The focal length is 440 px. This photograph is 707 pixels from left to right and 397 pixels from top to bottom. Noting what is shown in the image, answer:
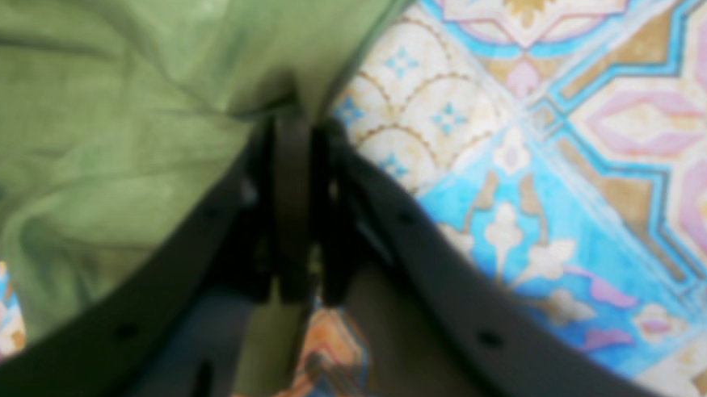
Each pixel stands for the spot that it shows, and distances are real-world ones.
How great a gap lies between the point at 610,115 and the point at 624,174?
0.066ft

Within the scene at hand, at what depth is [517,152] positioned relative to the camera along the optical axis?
0.163 metres

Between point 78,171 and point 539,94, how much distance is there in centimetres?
18.2

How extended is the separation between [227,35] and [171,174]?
0.193 ft

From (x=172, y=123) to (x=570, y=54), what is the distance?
0.147 m

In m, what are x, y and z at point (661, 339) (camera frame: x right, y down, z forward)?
(0.101, 0.046, 0.160)

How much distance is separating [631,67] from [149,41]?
169 mm

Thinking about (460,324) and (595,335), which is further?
(595,335)

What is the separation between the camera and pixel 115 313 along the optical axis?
2.33 inches

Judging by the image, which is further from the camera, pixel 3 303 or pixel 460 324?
pixel 3 303

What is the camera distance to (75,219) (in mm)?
173

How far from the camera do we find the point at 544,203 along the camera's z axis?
0.536ft

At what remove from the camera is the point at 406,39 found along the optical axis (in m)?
0.167

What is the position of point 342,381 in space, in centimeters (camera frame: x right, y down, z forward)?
(-0.5, 7.4, 18.4)

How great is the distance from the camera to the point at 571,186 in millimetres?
161

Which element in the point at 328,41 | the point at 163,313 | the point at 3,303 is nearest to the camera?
the point at 163,313

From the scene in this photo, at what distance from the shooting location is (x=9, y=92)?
0.178 m

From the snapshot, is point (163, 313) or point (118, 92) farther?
point (118, 92)

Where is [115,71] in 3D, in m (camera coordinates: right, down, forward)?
(-0.098, -0.052, 0.170)

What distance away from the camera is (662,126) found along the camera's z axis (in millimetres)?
154

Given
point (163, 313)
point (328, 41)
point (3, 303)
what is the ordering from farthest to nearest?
point (3, 303) > point (328, 41) > point (163, 313)

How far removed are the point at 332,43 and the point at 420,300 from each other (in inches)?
4.15

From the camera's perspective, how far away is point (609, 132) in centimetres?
15.7
